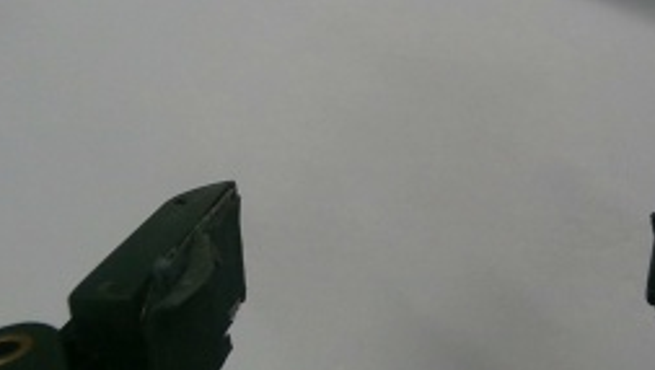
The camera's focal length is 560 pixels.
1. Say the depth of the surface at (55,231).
Approximately 0.198 meters.
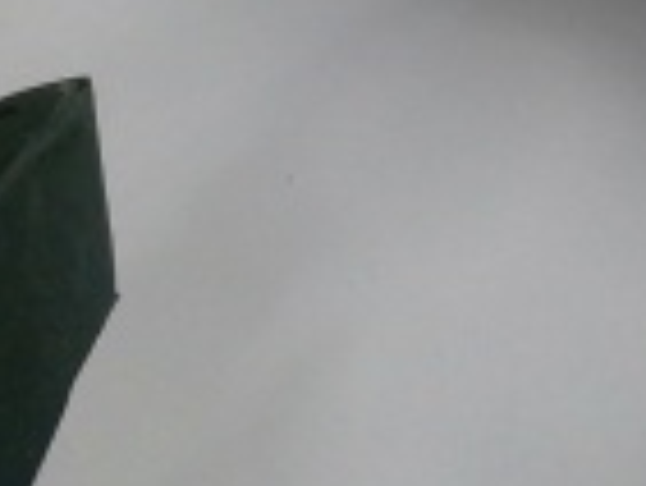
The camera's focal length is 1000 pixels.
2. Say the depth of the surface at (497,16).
Approximately 0.255 meters.
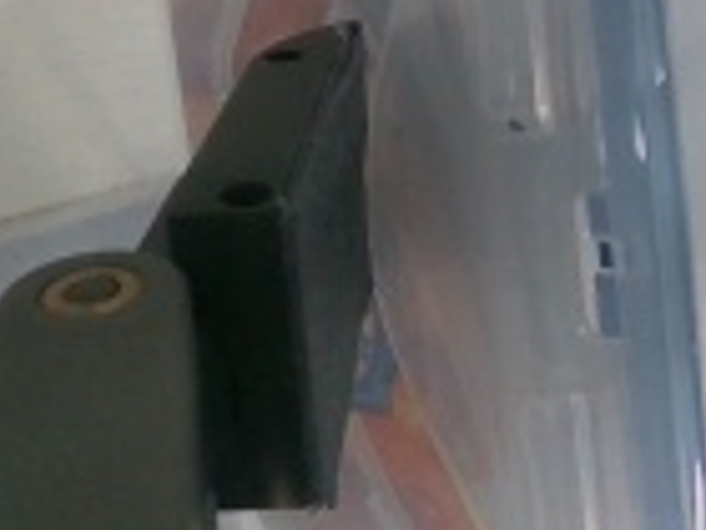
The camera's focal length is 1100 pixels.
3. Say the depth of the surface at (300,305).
Approximately 0.080 meters.
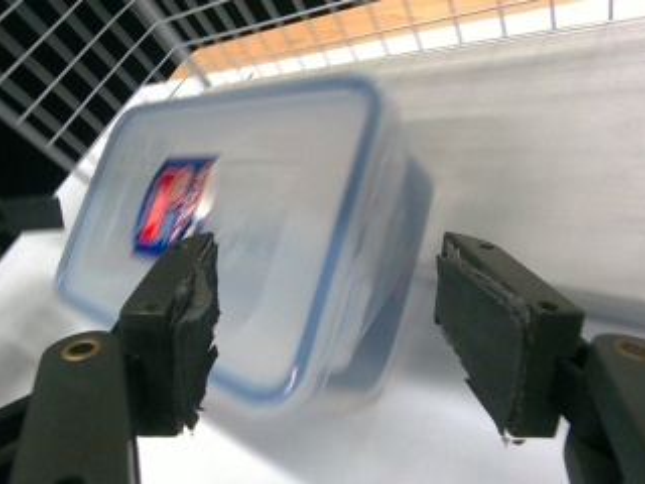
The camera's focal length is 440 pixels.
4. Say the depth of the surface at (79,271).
Approximately 0.232 meters.
